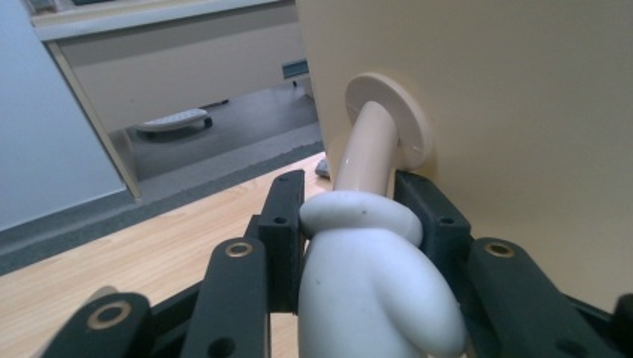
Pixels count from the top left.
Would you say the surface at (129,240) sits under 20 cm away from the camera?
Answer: no
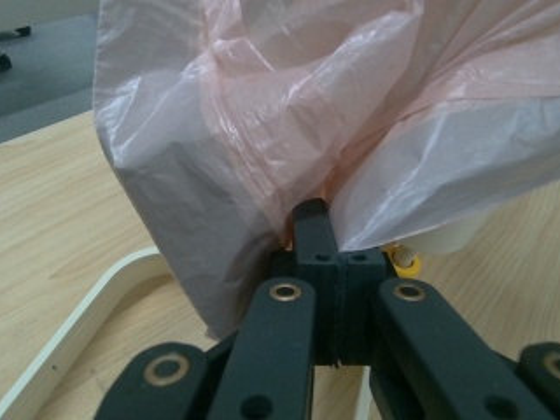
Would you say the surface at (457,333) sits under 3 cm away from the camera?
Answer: no
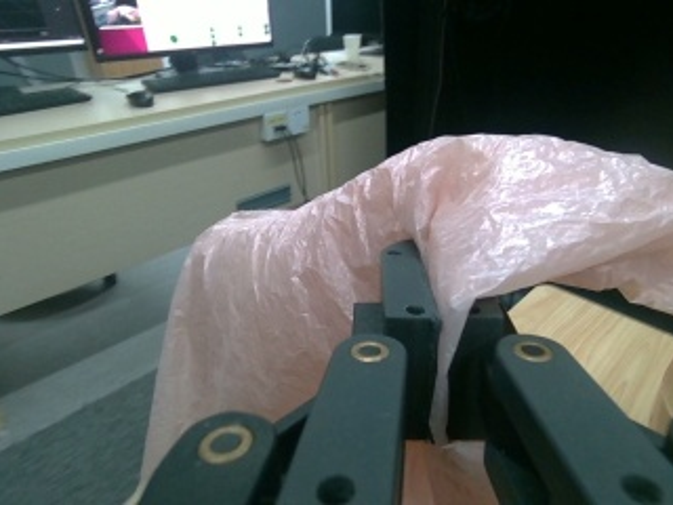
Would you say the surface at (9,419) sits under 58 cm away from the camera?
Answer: no
